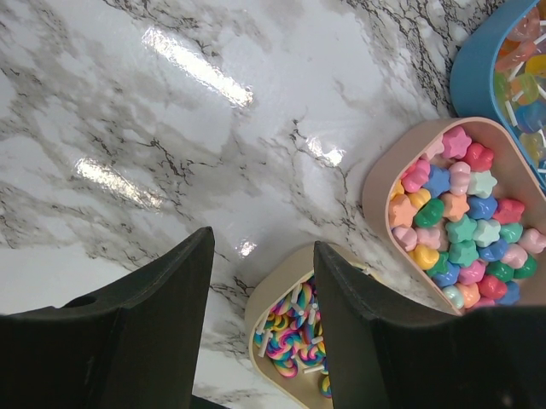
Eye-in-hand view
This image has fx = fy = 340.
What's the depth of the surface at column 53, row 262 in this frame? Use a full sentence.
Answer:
The surface at column 53, row 262 lies at roughly 8.6 in from the camera.
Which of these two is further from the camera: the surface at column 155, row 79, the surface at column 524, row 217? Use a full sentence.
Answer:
Depth comparison of the surface at column 155, row 79 and the surface at column 524, row 217: the farther is the surface at column 524, row 217.
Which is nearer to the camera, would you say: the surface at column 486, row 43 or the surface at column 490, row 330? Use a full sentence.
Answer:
Between the surface at column 486, row 43 and the surface at column 490, row 330, the one that comes first in depth is the surface at column 490, row 330.
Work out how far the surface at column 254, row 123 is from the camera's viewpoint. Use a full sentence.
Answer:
The distance between the lens and the surface at column 254, row 123 is 8.7 in.
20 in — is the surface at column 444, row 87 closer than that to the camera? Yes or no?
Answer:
yes
